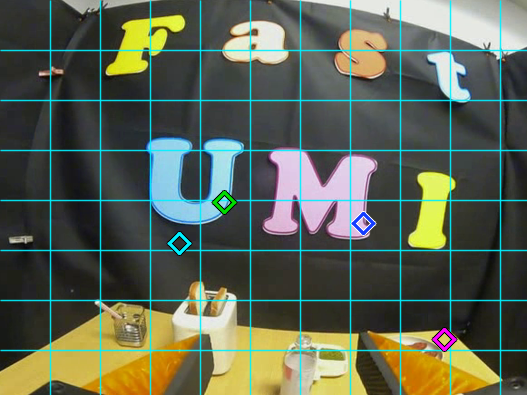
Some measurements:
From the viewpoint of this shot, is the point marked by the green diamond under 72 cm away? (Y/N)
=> N
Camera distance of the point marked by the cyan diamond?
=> About 91.4 cm
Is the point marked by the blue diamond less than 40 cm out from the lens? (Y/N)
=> N
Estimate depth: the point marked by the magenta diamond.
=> About 68.2 cm
